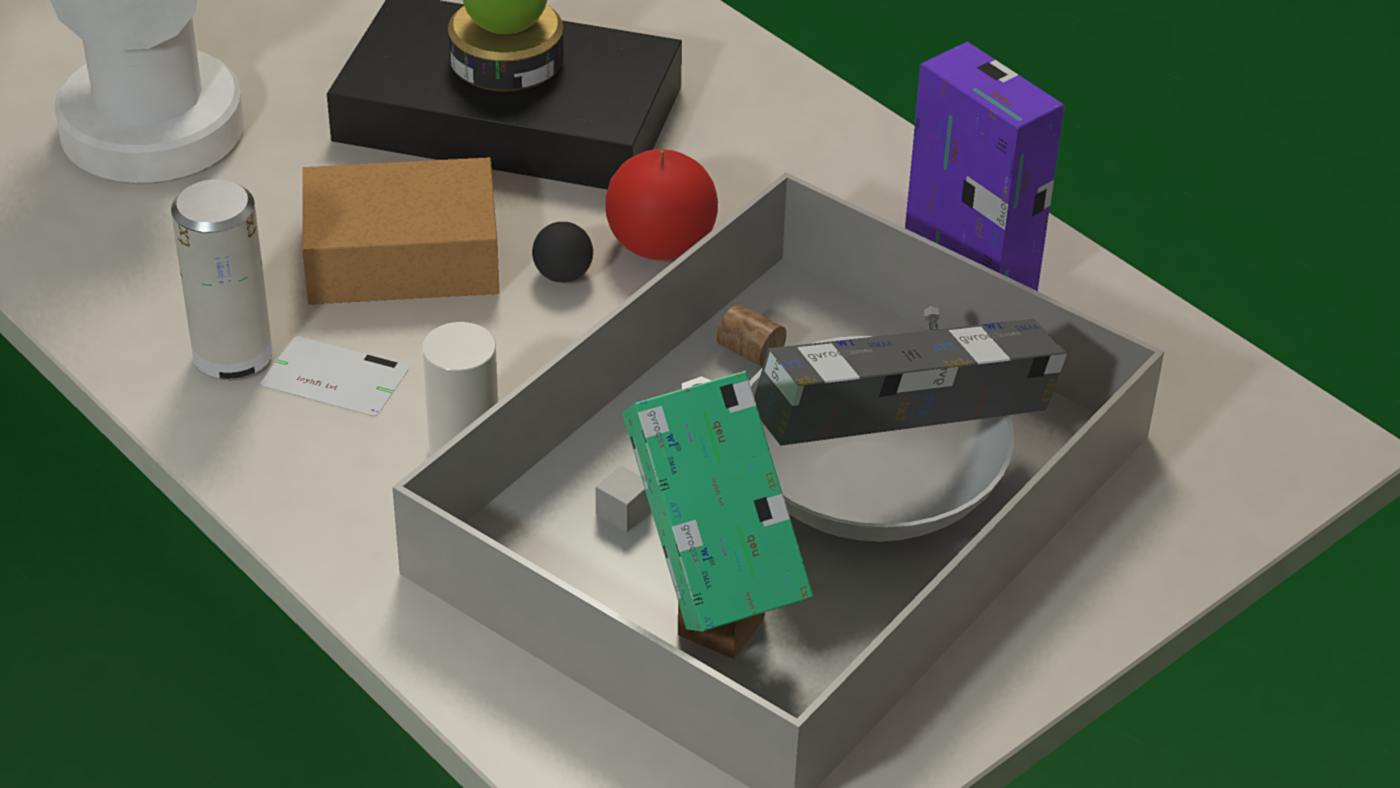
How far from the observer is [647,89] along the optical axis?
1.88m

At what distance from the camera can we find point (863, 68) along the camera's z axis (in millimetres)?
3425

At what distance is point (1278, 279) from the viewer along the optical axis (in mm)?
3112

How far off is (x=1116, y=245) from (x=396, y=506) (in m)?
1.78

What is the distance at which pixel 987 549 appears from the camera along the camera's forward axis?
151.8cm

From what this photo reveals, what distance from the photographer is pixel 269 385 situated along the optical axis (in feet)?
5.57

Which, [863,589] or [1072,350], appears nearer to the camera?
[863,589]

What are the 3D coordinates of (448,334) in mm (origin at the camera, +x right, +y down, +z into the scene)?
(-159, -38, 1606)

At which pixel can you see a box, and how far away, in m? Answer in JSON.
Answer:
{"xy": [983, 162], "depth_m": 1.698}

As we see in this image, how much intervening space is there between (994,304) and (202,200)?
1.716 ft

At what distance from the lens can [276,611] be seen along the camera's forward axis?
266.9 cm

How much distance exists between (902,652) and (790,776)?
0.348ft

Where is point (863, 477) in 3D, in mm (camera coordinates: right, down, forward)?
(105, 54, 1636)

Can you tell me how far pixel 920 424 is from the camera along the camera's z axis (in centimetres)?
157.7

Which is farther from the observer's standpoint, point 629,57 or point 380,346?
point 629,57

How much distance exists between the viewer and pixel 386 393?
169.5 centimetres

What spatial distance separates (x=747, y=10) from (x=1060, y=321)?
1925mm

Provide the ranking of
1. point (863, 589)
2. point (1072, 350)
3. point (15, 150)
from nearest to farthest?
1. point (863, 589)
2. point (1072, 350)
3. point (15, 150)
